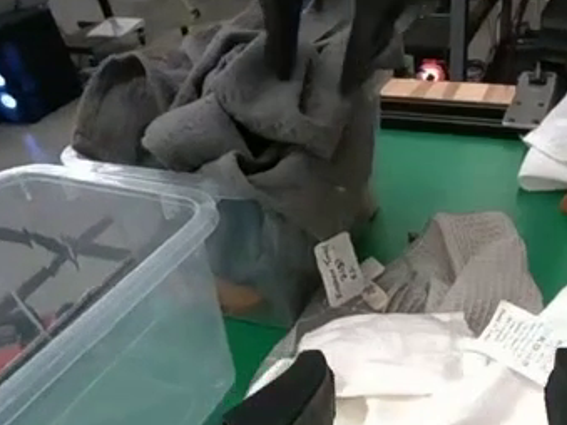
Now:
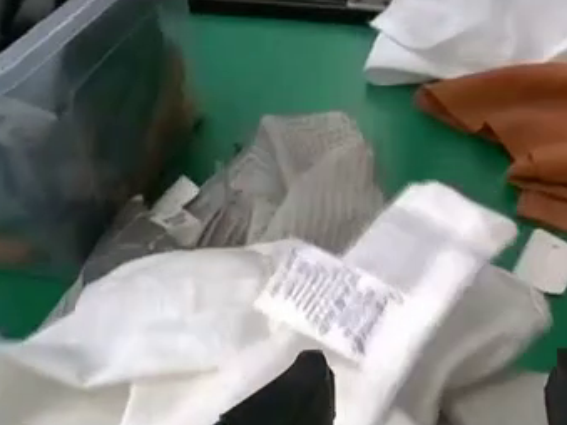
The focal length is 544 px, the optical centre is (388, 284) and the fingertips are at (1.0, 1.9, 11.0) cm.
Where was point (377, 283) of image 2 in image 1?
[564, 336]
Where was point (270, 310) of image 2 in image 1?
[483, 349]
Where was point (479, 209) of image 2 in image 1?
out of view
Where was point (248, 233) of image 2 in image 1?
[426, 304]
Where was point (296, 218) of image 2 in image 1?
[466, 295]
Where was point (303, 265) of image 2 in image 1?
[508, 318]
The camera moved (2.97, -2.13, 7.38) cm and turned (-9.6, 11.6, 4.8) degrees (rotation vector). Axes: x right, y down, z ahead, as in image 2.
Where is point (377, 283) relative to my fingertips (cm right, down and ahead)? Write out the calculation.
Same point in image 1: (564, 336)
Lens distortion: small
With the camera's turn undone = (564, 336) rotated by (9.6, -11.6, -4.8) degrees = (448, 234)
Disparity in x = 448 − 377 = 71 px
Pixels from centre = 448 − 388 = 60 px
Depth = (focal length × move right − pixels from centre × move ahead) / disparity = (544 × 2.97 − 60 × 7.38) / 71 = (1615.68 − 442.8) / 71 = 1172.88 / 71 = 16.5 cm
Right of the camera = (x − centre x) × depth / focal length = (377 − 388) × 16.5 / 544 = -0.3 cm
Down from the camera = (y − centre y) × depth / focal length = (283 − 284) × 16.5 / 544 = 0.0 cm
From the fingertips = (right, down, depth) − fingertips = (-0.3, 0.0, 16.5) − (1.0, 1.9, 11.0) = (-1.3, -1.9, 5.5) cm
Between the fingers? no
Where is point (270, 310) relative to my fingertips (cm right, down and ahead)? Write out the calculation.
Same point in image 1: (483, 349)
Lens distortion: small
With the camera's turn undone = (483, 349) rotated by (9.6, -11.6, -4.8) degrees = (373, 254)
Disparity in x = 373 − 270 = 103 px
Pixels from centre = 373 − 388 = -15 px
Depth = (focal length × move right − pixels from centre × move ahead) / disparity = (544 × 2.97 − (-15) × 7.38) / 103 = (1615.68 − (-110.7)) / 103 = 1726.38 / 103 = 16.8 cm
Right of the camera = (x − centre x) × depth / focal length = (270 − 388) × 16.8 / 544 = -3.6 cm
Down from the camera = (y − centre y) × depth / focal length = (310 − 284) × 16.8 / 544 = 0.8 cm
From the fingertips = (right, down, depth) − fingertips = (-3.6, 0.8, 16.8) − (1.0, 1.9, 11.0) = (-4.6, -1.1, 5.8) cm
Between the fingers? no
